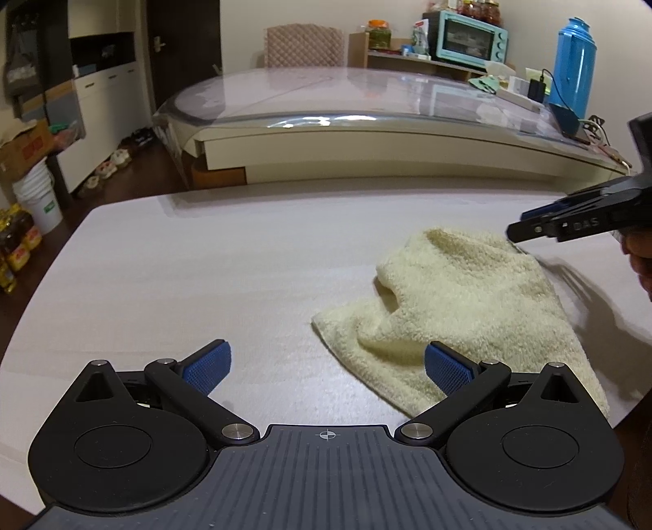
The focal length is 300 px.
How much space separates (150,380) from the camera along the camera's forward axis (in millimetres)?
78

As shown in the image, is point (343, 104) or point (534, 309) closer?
point (534, 309)

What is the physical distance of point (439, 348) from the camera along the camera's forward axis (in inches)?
5.19

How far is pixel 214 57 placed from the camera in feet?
7.960

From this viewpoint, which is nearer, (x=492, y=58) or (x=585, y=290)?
(x=585, y=290)

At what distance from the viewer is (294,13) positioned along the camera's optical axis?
1241 mm

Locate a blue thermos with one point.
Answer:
(571, 69)

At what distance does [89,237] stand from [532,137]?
659 millimetres

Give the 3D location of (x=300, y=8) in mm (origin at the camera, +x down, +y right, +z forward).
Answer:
(-1426, -152, 1224)

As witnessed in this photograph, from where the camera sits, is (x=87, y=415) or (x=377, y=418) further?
(x=377, y=418)

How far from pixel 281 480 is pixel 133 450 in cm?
3.0

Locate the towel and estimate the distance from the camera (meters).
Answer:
[460,309], 0.197 meters

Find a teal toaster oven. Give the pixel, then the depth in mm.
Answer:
(468, 36), 1185 mm

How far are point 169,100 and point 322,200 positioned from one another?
0.415 meters

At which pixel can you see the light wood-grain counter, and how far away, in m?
(203, 261), 0.268 m

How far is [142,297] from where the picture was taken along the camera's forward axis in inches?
9.02

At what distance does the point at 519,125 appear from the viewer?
0.419 metres

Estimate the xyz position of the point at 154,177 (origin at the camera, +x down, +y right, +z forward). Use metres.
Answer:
(-0.669, -1.282, 1.925)

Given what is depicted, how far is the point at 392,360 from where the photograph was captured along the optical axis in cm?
18.9

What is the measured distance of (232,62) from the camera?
4.652 ft

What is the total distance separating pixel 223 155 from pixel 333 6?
62.32 inches
